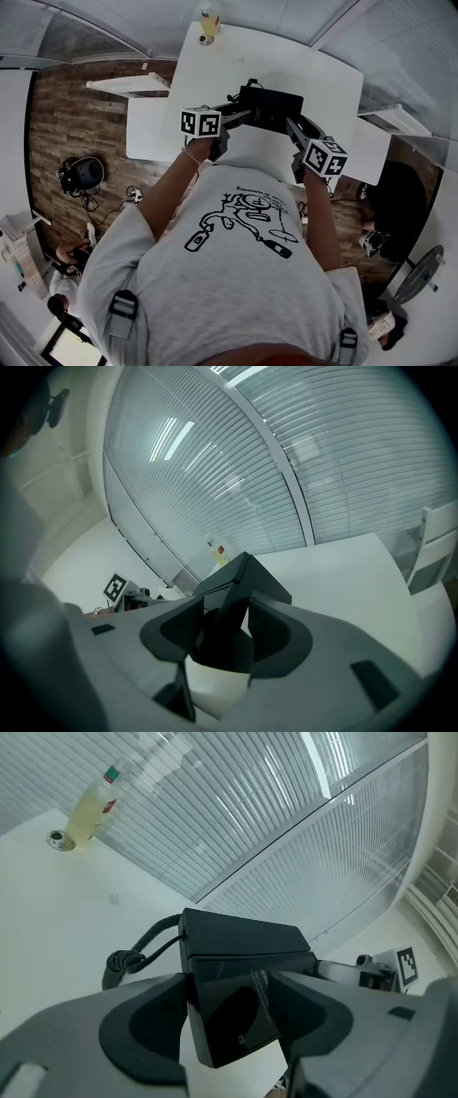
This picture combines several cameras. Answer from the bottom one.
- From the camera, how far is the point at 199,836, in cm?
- 38.7 centimetres
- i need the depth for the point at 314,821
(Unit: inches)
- 15.5 inches
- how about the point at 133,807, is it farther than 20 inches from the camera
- Nope
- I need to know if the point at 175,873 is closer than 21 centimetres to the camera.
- Nope
